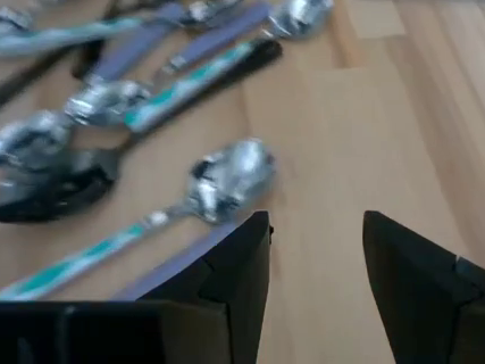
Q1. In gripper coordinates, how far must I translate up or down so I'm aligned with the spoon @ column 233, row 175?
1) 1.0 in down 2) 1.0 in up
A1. 1

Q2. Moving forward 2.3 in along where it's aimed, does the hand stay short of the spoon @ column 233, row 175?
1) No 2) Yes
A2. 2

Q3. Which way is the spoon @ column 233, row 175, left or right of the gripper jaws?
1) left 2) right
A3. 1

